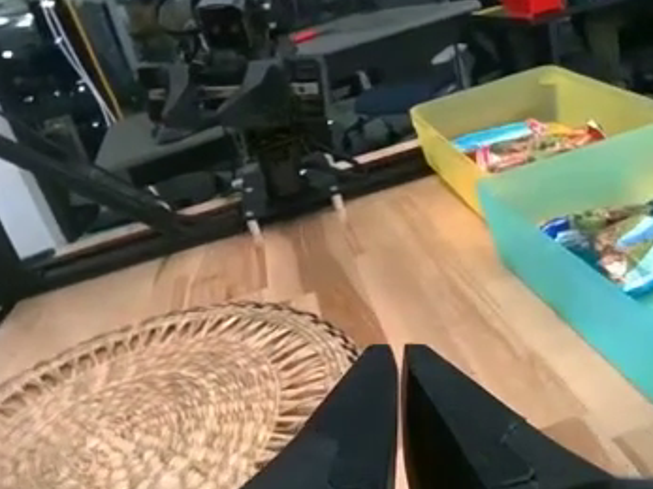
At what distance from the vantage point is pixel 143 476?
0.37 metres

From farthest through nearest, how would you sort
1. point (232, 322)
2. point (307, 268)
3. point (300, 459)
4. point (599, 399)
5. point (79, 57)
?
point (79, 57)
point (307, 268)
point (232, 322)
point (599, 399)
point (300, 459)

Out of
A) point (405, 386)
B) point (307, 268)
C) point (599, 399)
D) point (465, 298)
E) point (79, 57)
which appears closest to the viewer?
point (405, 386)

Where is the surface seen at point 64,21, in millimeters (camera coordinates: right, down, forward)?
(-1463, -1248, 3481)

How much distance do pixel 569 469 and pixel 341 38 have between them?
1237mm

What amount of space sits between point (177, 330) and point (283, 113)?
8.50 inches

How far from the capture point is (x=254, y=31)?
56.4 centimetres

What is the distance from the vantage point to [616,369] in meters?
0.35

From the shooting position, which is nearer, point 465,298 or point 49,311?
point 465,298

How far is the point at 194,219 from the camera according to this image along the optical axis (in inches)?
31.18

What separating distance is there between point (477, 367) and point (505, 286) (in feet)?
0.34

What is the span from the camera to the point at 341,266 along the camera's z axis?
58.3cm

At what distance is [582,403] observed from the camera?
33.5 centimetres

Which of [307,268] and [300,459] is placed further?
[307,268]

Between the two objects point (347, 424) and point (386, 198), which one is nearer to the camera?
point (347, 424)

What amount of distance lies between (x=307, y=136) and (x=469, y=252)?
0.27 metres

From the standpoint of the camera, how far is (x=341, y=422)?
0.07 metres

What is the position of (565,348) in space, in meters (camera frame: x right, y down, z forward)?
(0.150, 0.066, 0.382)

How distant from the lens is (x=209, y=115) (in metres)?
0.58

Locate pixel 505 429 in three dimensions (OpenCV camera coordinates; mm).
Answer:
(21, 22, 71)

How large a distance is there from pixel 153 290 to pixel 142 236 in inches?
6.34

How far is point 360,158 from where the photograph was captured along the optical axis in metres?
0.90

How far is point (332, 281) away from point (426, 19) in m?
0.79
